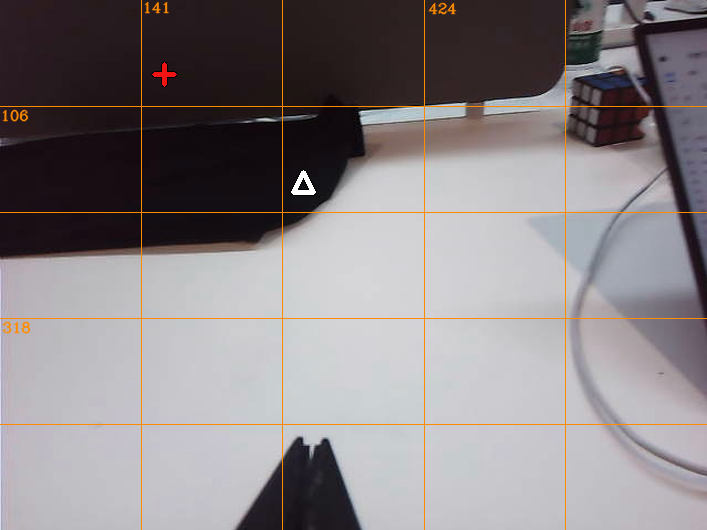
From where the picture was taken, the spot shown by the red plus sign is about 62 cm away.
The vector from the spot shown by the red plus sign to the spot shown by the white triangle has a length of 25 cm.
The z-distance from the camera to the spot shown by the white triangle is 51 cm.
